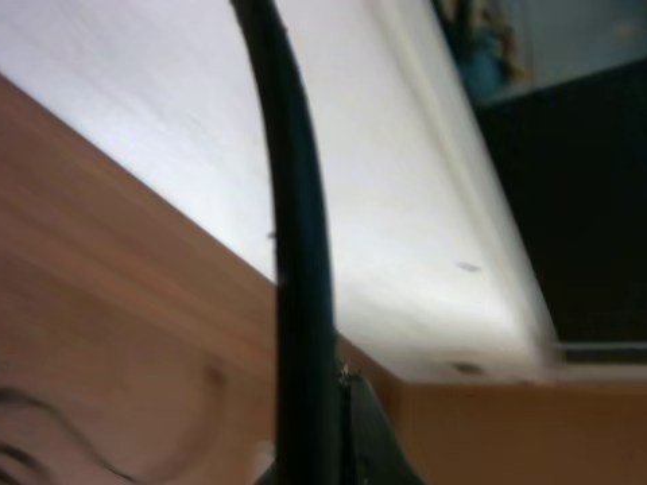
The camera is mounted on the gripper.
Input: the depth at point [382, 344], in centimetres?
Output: 93.1 cm
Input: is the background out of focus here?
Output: Yes, it's blurry.
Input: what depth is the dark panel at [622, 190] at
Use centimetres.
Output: 88.9 cm
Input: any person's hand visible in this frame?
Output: No, none visible.
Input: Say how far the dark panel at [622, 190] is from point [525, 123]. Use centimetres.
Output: 27.1 cm
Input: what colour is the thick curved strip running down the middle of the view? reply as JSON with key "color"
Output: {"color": "black"}
